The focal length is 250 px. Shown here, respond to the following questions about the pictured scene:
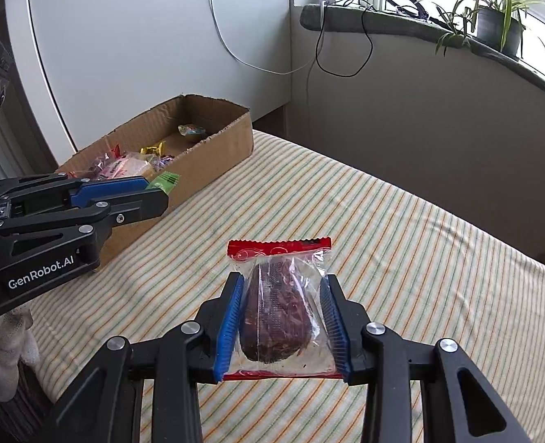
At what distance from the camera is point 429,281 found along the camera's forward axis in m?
0.195

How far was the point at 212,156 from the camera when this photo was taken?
10.54 inches

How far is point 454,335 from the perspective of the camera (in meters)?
0.158

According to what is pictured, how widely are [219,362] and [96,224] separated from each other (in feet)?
0.282

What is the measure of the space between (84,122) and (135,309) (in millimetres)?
322

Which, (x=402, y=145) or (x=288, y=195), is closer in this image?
(x=288, y=195)

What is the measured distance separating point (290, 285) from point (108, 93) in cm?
42.4

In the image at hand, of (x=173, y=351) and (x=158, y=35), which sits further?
(x=158, y=35)

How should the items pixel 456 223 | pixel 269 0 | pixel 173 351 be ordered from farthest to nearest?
1. pixel 269 0
2. pixel 456 223
3. pixel 173 351

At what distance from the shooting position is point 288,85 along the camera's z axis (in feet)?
2.258

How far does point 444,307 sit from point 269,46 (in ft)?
2.191

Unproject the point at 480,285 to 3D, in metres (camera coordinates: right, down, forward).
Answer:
(0.206, 0.066, 0.181)

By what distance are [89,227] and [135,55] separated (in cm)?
39.3

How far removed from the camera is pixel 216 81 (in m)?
0.489

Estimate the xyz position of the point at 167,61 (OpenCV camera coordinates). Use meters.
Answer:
(-0.198, -0.295, 0.371)

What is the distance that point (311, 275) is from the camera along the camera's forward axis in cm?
11.5

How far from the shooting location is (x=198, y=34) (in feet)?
1.262

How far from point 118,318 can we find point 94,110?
334 millimetres

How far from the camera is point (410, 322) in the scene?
0.174 meters

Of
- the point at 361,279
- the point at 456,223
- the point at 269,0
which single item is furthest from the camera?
the point at 269,0

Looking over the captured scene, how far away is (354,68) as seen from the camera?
0.532m

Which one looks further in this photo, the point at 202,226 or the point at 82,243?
the point at 202,226

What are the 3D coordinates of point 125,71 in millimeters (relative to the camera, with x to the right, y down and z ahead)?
(-251, -252, 318)
